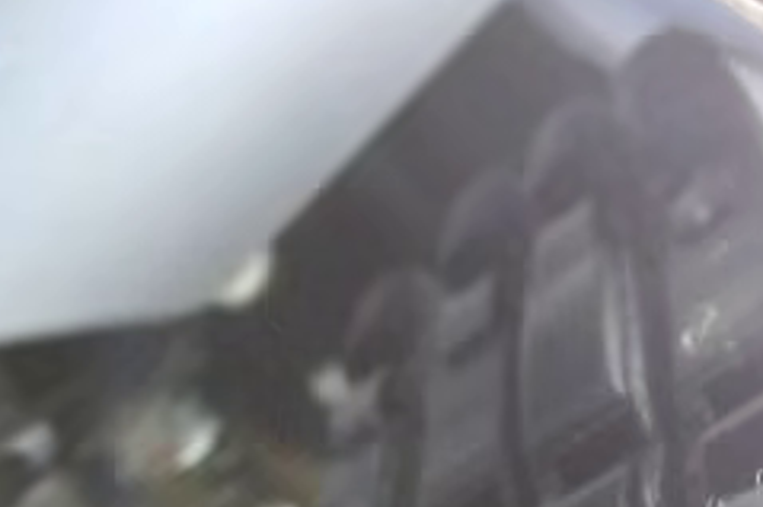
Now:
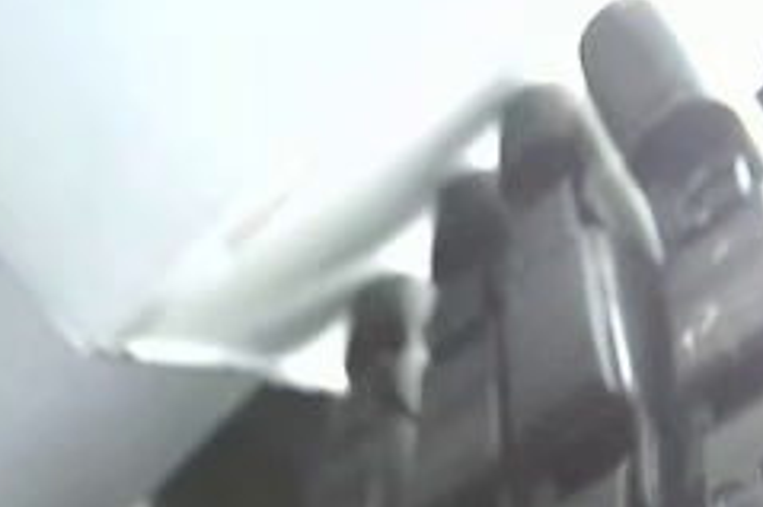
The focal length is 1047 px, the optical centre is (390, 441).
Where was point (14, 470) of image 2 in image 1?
[142, 191]
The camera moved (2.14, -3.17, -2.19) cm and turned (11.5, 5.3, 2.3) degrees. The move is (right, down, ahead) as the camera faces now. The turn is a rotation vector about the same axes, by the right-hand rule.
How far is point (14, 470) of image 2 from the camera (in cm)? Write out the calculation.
Match in image 1: (142, 191)
Lens distortion: small
With the camera's turn undone = (142, 191) rotated by (-11.5, -5.3, -2.3) degrees = (39, 414)
Parallax in y = 414 - 470 = -56 px
Pixels from centre = 414 - 441 = -27 px
Depth = (focal length × move down - pixels from centre × move ahead) / parallax = (1047 × (-3.17) - (-27) × (-2.19)) / (-56) = (-3318.99 - 59.13) / (-56) = -3378.12 / (-56) = 60.3 cm
